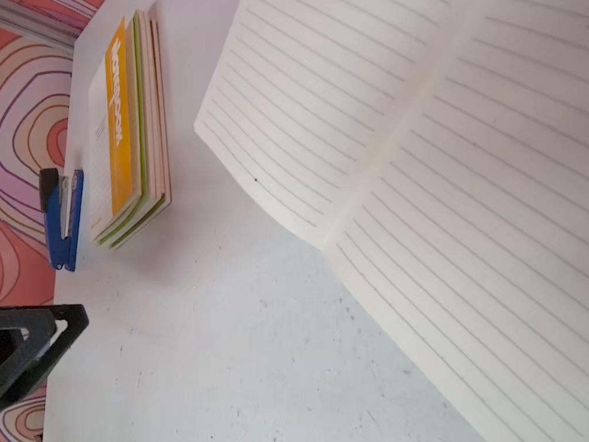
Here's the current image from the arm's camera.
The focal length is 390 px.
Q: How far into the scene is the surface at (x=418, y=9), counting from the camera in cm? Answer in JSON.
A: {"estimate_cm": 21.6}
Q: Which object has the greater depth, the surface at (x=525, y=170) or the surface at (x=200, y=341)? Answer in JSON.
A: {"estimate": "surface at (x=200, y=341)"}
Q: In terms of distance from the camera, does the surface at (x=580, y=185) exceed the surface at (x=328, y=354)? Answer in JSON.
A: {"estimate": false}
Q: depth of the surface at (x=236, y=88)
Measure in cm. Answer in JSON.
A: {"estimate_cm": 27.3}
